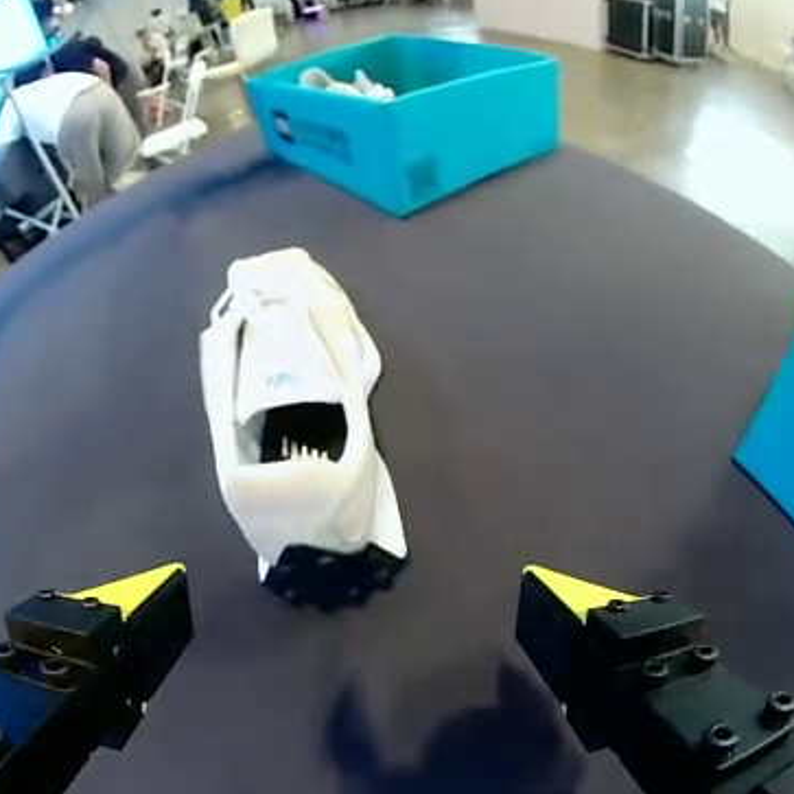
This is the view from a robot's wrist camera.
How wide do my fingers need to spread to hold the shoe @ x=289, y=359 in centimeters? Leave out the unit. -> 8.5
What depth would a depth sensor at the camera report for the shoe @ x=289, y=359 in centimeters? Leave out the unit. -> 26.4
